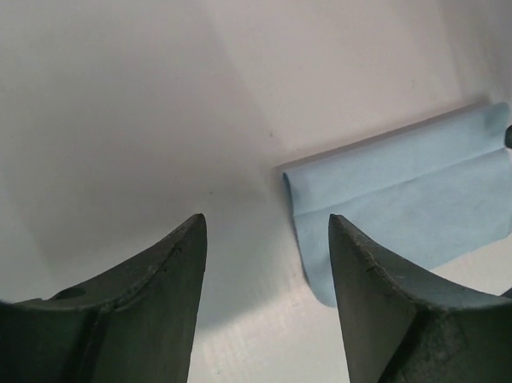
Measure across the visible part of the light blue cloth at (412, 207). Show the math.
Physical span ≈ 7.4 cm
Opposite edges: (389, 137), (433, 267)
Apparent span = √((433 − 389)² + (267 − 137)²) = 137 px
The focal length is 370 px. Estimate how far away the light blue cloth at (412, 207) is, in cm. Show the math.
Distance from the camera = focal length × physical span / apparent span = 370 × 7.4 / 137 = 20.0 cm
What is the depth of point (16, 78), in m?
0.137
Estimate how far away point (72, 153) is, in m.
0.143
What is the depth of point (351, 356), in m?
0.108
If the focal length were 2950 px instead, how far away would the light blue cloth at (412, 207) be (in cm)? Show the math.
Distance from the camera = focal length × physical span / apparent span = 2950 × 7.4 / 137 = 159.3 cm
